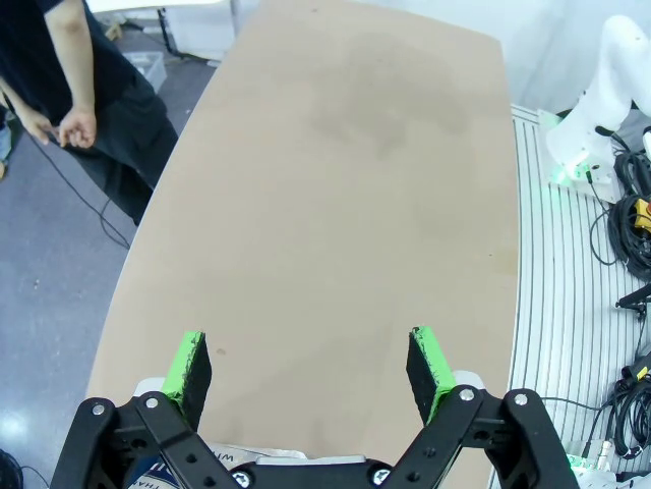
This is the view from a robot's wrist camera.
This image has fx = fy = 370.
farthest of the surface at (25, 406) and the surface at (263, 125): the surface at (25, 406)
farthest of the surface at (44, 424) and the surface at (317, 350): the surface at (44, 424)
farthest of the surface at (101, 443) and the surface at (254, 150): the surface at (254, 150)
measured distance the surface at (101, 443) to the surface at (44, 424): 1776 mm
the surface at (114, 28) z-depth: 1820 mm
